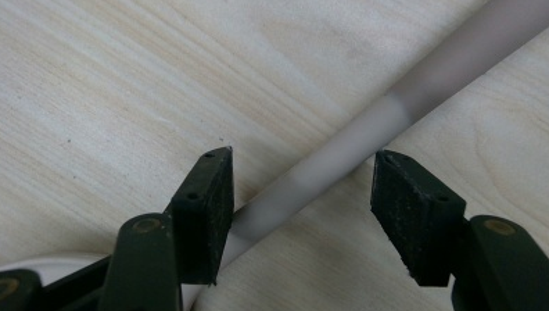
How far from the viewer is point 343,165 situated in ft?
0.350

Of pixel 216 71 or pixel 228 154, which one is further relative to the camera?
pixel 216 71

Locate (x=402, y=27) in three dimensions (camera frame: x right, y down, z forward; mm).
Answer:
(48, -48, 111)

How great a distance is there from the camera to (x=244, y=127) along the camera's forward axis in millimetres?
116

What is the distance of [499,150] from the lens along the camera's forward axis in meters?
0.113

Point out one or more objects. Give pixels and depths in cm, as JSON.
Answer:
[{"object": "grey-white handle", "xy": [416, 99], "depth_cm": 10.6}]

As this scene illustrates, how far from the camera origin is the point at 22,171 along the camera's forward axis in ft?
0.392

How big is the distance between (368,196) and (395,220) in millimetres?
35

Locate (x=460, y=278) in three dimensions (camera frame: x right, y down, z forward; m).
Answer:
(0.041, 0.027, 0.065)

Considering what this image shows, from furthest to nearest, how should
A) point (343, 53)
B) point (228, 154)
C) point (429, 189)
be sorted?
point (343, 53) → point (228, 154) → point (429, 189)

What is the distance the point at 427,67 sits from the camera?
10.6 centimetres

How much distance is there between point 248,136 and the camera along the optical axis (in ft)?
0.381

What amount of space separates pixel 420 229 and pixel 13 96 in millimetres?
150

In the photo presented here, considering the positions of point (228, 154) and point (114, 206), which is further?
point (114, 206)

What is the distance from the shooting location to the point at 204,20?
11.3 centimetres

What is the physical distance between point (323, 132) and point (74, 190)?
0.332 ft

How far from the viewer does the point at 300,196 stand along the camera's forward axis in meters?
0.111

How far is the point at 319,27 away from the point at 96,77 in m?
0.088
